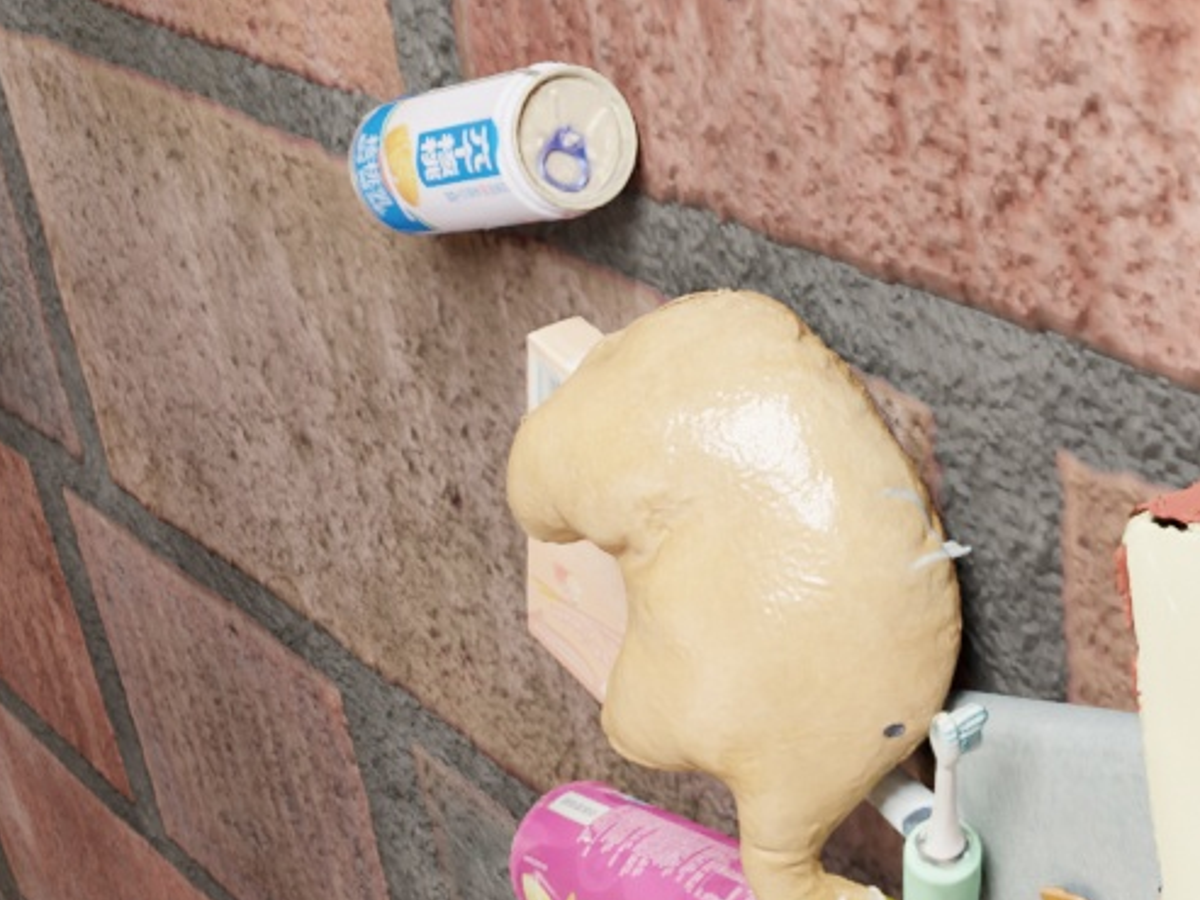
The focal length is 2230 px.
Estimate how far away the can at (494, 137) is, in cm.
82.6
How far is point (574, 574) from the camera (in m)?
0.887
